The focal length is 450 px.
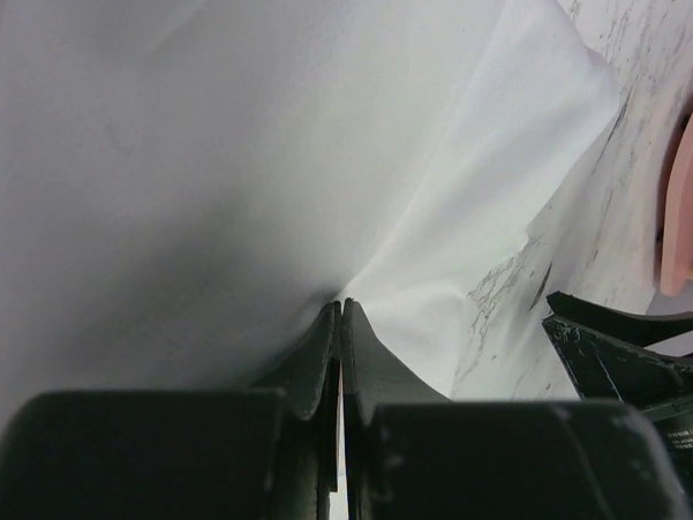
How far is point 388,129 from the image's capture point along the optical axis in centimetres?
18.6

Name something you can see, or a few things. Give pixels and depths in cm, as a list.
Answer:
- soft white cloth t-shirt (260, 151): 15.9 cm

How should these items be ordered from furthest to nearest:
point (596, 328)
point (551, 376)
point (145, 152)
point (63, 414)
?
point (551, 376) > point (596, 328) > point (145, 152) > point (63, 414)

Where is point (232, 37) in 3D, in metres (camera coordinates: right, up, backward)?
(-0.037, 0.072, -0.145)

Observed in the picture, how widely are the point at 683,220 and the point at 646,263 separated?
0.273 ft

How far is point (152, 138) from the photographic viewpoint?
0.140 meters

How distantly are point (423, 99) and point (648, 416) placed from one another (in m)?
0.284

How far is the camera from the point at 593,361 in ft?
1.082

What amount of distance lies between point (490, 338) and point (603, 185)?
206 millimetres

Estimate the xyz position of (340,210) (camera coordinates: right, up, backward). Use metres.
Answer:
(-0.002, 0.020, -0.186)

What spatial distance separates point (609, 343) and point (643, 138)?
282mm

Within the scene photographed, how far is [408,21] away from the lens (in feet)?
0.571

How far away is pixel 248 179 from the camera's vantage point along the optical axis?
160 mm

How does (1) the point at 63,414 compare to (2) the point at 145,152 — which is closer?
(1) the point at 63,414

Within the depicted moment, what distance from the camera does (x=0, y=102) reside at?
0.387ft

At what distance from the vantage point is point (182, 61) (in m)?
0.140

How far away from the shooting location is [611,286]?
58.2 cm

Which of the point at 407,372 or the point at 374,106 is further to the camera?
the point at 374,106
